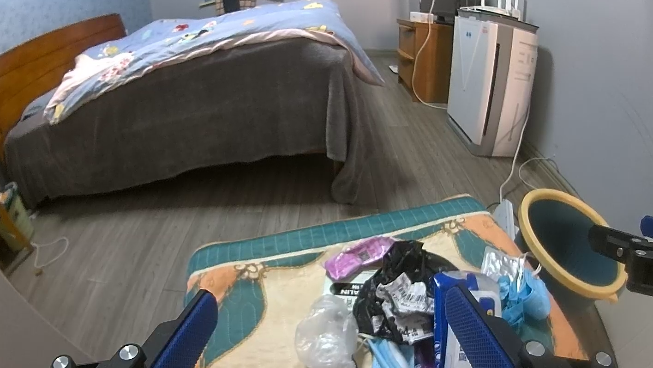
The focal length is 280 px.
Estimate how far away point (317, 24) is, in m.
0.67
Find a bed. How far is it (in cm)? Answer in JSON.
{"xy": [185, 90], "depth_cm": 71.2}
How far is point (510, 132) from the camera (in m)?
0.98
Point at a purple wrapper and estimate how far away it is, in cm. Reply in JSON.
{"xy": [356, 257], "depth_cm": 37.4}
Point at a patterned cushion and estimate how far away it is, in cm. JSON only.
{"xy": [240, 313], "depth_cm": 34.6}
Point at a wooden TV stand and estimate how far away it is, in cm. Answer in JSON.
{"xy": [425, 53], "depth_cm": 135.5}
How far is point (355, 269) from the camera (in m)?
0.37
